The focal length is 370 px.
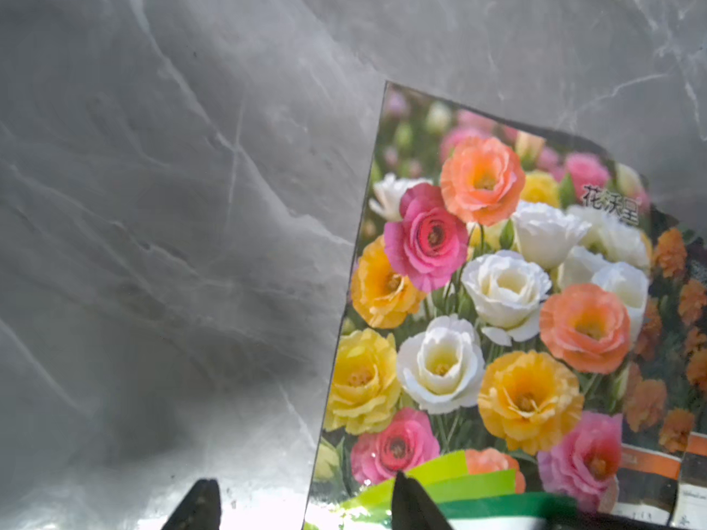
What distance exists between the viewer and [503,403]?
0.502ft

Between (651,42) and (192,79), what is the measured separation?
210mm

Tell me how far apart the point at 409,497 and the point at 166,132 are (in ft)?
0.352

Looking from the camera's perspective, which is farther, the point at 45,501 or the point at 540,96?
the point at 540,96

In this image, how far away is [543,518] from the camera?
0.166 meters

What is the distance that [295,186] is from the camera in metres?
0.115

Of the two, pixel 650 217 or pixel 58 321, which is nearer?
pixel 58 321

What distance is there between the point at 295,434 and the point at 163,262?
0.214ft

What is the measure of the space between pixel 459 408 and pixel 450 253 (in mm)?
56

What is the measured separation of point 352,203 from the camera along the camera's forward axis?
0.123m

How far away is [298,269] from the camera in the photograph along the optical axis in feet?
0.377

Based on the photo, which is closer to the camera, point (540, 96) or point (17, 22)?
point (17, 22)

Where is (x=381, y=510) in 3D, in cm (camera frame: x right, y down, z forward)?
(1.0, 8.4, 13.0)

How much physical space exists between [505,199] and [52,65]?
0.495ft

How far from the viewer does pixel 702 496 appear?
0.231 metres

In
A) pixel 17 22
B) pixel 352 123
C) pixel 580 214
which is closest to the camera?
pixel 17 22

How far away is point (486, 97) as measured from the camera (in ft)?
0.490

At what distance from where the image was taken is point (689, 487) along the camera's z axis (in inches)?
8.85

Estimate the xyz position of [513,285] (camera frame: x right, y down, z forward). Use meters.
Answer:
(0.062, 0.008, 0.153)

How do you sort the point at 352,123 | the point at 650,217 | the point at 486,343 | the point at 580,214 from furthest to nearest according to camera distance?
the point at 650,217
the point at 580,214
the point at 486,343
the point at 352,123

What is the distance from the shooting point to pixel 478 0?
146mm

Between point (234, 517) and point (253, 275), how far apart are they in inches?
2.81

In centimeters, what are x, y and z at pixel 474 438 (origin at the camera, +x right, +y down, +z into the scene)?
(4.7, 6.5, 14.8)
